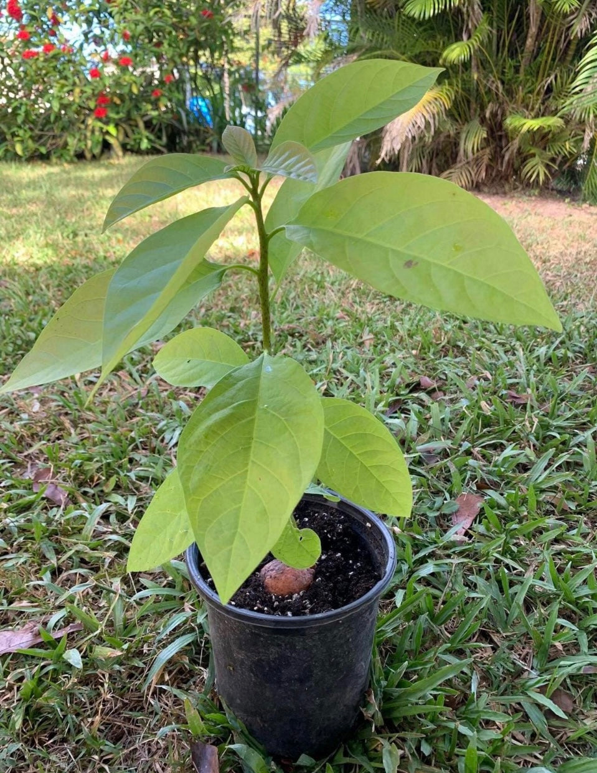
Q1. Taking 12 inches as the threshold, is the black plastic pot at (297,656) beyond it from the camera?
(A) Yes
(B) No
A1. A

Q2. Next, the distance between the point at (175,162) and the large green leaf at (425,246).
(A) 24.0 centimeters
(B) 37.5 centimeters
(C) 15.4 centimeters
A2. C

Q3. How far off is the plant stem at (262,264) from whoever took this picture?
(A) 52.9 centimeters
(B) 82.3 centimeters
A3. A

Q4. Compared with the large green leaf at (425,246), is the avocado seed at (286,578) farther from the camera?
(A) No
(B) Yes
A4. B

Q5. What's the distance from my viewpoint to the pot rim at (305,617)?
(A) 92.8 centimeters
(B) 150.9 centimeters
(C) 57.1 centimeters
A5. C

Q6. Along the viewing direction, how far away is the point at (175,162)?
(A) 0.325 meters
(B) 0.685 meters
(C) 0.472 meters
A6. C

